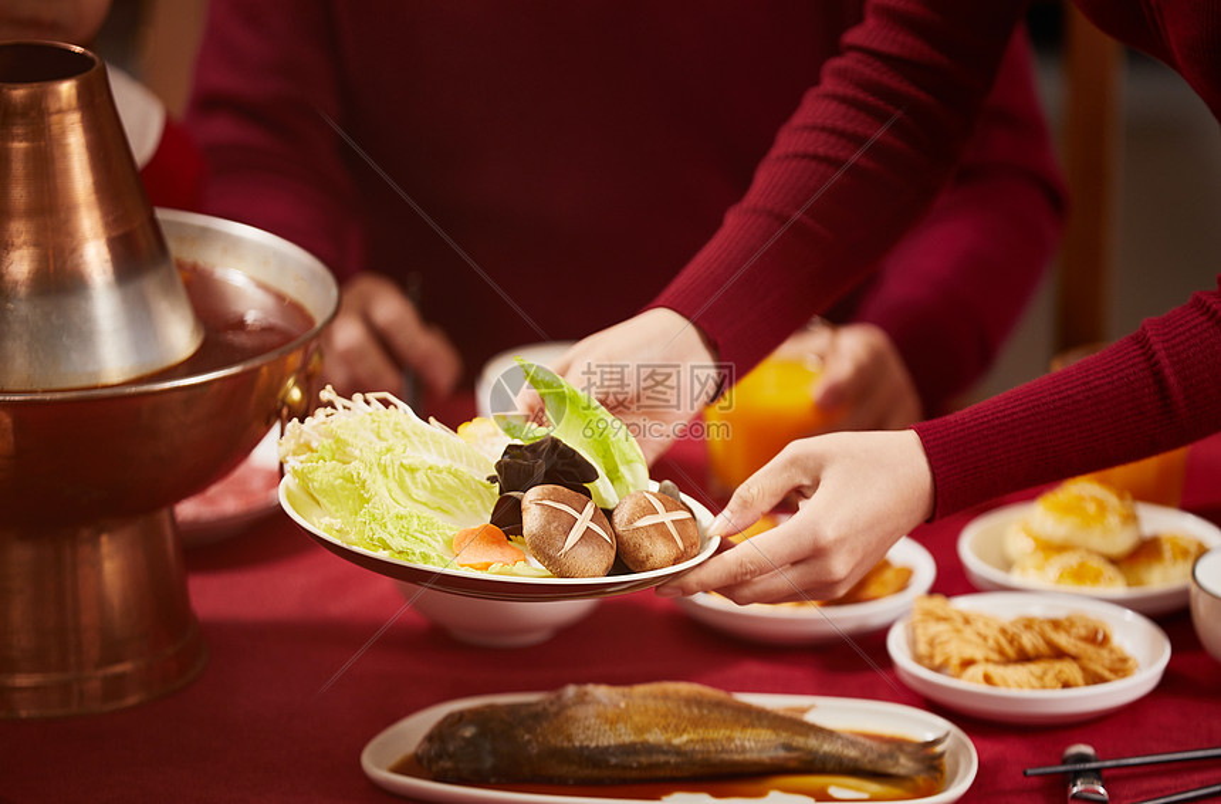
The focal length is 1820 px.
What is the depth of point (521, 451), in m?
0.965
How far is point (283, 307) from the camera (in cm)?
111.6
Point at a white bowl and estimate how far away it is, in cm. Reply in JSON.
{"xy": [1039, 701], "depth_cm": 103.4}
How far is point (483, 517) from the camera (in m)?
0.972
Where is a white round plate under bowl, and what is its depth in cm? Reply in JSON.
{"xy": [476, 577], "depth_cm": 90.9}
